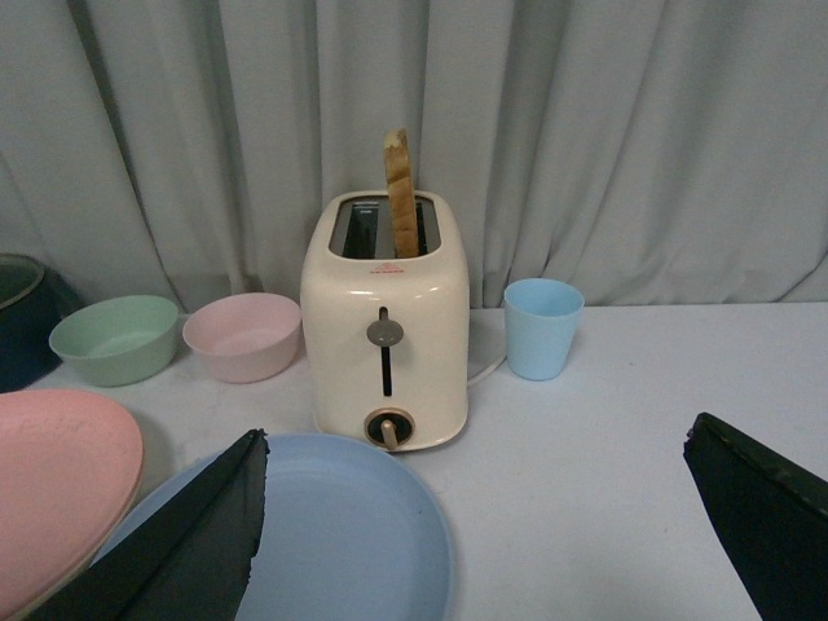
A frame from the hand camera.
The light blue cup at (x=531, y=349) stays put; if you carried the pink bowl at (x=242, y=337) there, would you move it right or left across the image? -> right
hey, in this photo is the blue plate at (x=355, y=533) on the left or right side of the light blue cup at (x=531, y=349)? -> left
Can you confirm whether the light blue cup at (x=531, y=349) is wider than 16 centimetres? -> no
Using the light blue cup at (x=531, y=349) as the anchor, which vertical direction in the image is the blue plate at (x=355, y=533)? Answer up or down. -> down
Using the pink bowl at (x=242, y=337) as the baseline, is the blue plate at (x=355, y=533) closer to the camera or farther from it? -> closer
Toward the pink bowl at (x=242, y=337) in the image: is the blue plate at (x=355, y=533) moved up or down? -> up
